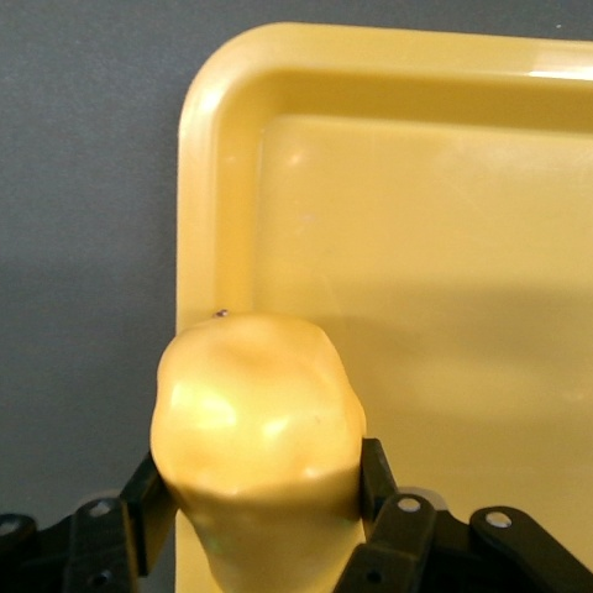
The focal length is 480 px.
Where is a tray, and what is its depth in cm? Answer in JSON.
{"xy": [466, 203], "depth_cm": 19.2}
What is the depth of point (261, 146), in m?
0.188
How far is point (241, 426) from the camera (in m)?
0.123
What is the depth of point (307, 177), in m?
0.190
